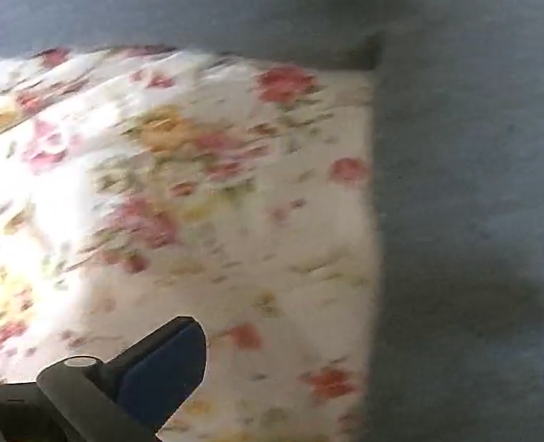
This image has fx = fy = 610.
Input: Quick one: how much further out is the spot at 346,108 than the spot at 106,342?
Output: approximately 0.064 metres
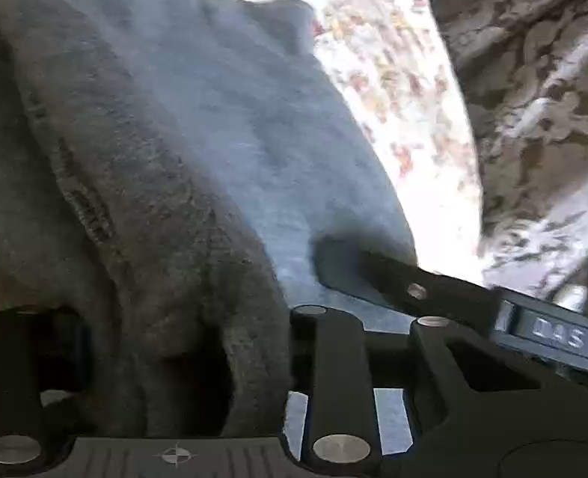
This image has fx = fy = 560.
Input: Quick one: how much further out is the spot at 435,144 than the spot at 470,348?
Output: approximately 0.520 metres
